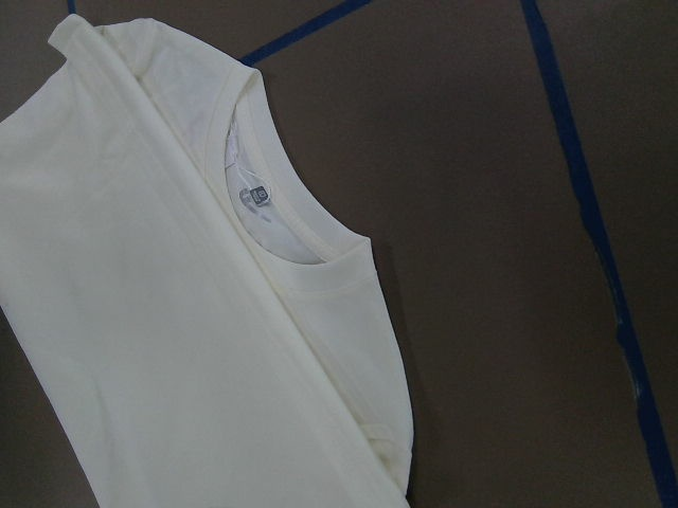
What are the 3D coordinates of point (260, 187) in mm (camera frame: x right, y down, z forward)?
(-61, -49, 373)

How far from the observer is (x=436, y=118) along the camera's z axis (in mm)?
316

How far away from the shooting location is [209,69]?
39.9 centimetres

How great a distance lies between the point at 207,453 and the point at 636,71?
0.388 m

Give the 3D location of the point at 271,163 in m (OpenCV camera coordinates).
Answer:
(-0.052, -0.067, 0.370)

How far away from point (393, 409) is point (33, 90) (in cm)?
48.6

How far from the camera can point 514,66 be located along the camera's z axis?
0.296m

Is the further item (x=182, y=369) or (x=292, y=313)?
(x=182, y=369)

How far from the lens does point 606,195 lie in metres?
0.271

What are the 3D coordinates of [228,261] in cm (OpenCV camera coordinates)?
(-8.7, 0.7, 38.2)

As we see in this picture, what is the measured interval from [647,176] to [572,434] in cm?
14.8

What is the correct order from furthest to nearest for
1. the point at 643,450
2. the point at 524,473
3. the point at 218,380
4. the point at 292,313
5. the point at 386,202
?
the point at 218,380, the point at 292,313, the point at 386,202, the point at 524,473, the point at 643,450

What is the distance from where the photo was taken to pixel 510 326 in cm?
29.1

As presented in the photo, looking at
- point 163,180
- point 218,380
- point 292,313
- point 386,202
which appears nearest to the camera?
point 386,202

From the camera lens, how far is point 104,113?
45.4 cm

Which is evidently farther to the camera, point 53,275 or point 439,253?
point 53,275

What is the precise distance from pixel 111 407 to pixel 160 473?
76mm

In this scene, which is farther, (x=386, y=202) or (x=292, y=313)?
(x=292, y=313)

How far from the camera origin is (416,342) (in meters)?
0.316

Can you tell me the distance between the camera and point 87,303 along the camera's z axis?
0.455m

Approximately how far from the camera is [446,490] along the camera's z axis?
30.4cm

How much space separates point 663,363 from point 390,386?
15.4 centimetres

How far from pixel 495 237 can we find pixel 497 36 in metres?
0.124
